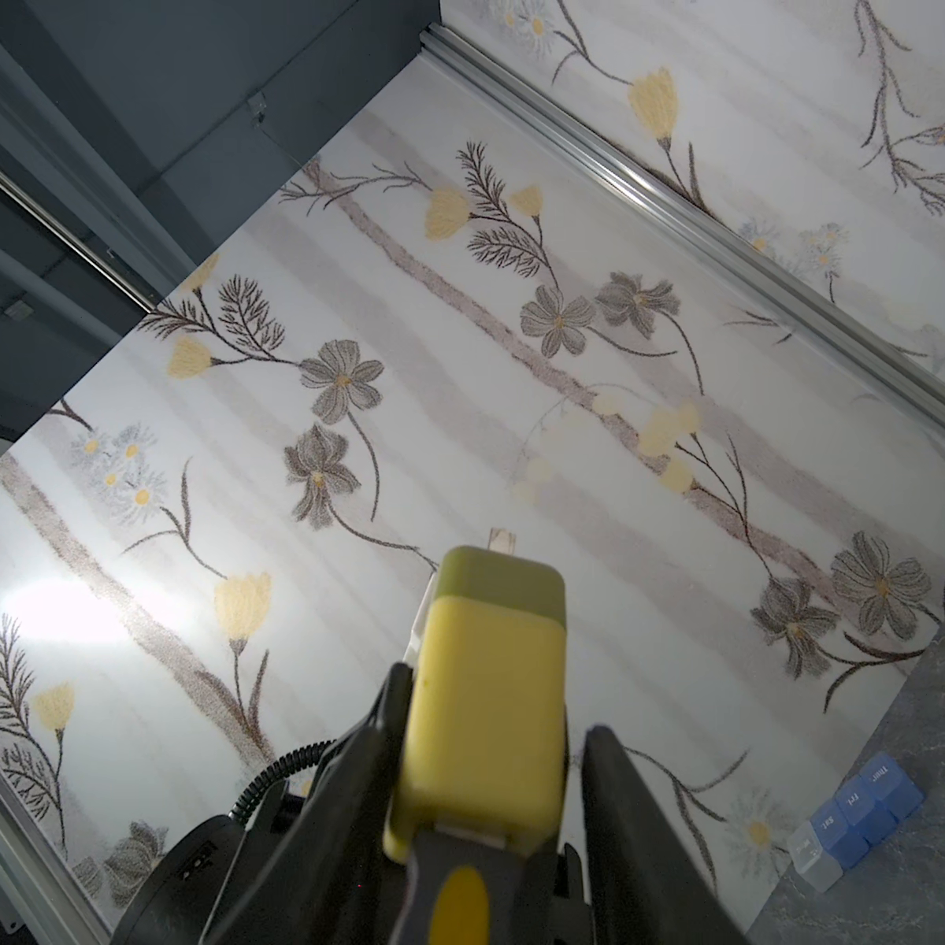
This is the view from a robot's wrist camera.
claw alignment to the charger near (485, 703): 0.001 m to the right, then 0.016 m up
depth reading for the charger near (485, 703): 0.086 m
